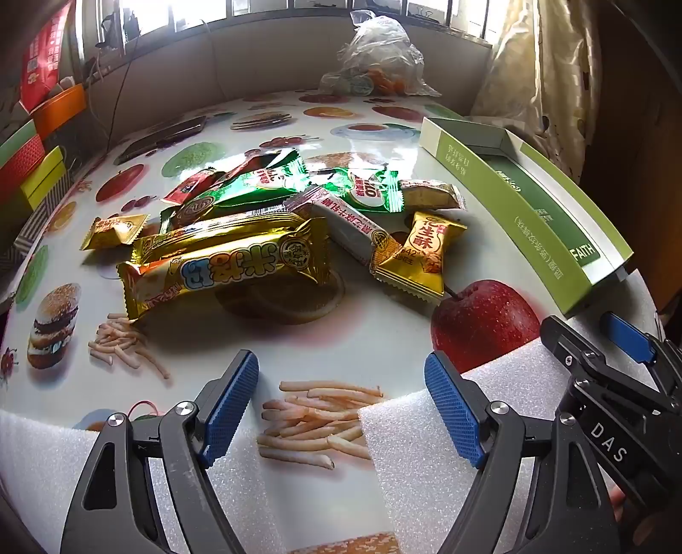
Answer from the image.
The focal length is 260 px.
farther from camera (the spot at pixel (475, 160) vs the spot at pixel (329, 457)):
the spot at pixel (475, 160)
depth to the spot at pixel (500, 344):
12.7 cm
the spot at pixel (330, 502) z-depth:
8.3 cm
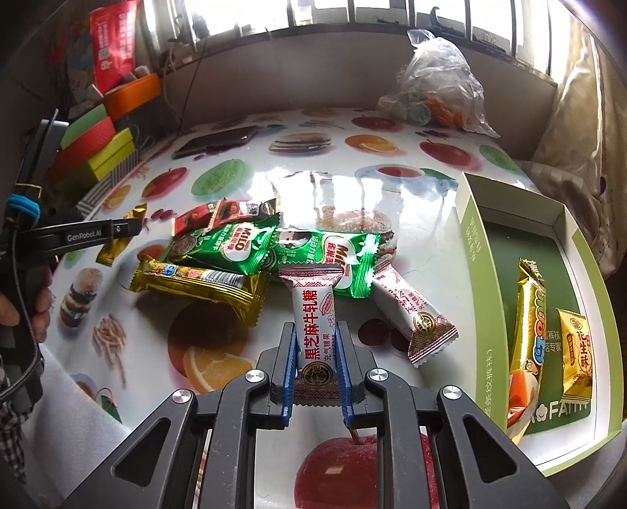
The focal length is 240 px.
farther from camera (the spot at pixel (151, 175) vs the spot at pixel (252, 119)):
the spot at pixel (252, 119)
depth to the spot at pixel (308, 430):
10.9 cm
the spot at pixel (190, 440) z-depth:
5.0 cm
